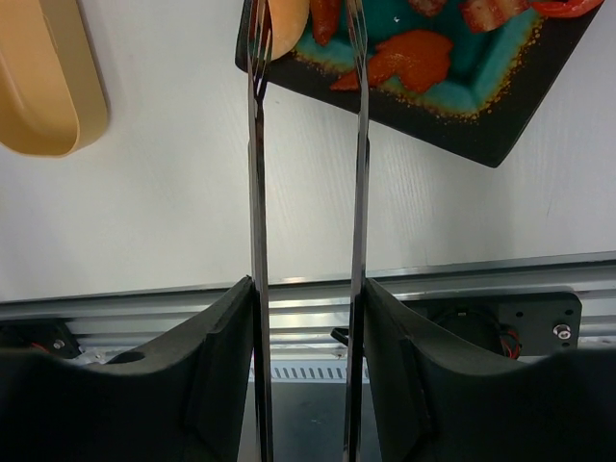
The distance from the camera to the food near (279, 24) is 0.251 meters.
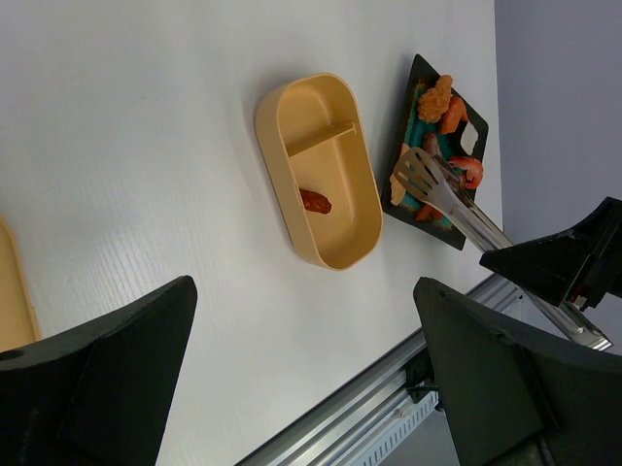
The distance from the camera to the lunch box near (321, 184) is 0.407 meters.
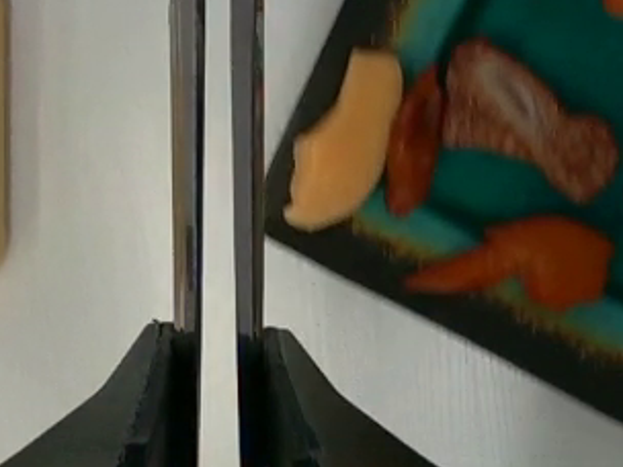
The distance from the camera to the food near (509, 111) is 0.331 meters.
